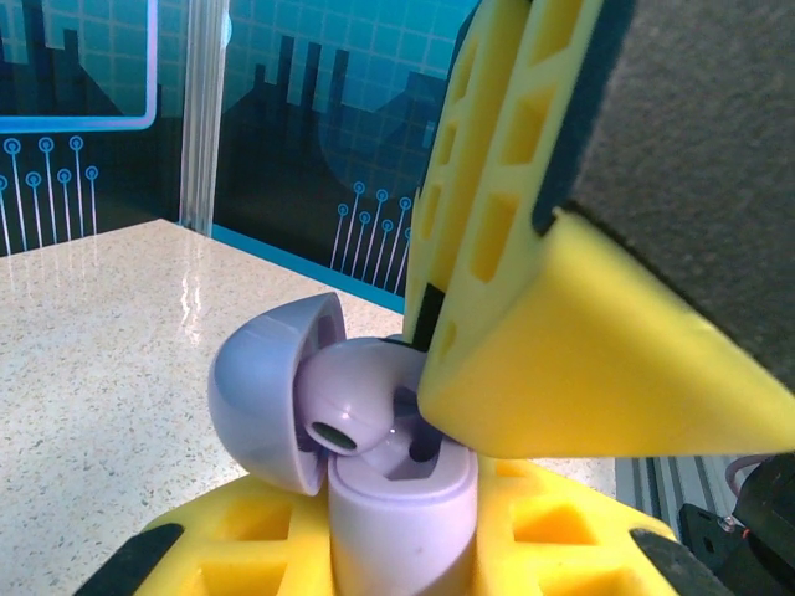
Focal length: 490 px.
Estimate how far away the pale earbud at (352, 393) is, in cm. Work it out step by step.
True size ≈ 1.6 cm
Endpoints: (333, 451), (371, 338)
Apparent size = √((371 - 333)² + (451 - 338)²) = 119 px
Distance from the camera = focal length × true size / apparent size = 490 × 1.6 / 119 = 6.6 cm
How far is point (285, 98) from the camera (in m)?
0.693
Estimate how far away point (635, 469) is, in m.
0.488
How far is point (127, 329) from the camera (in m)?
0.489
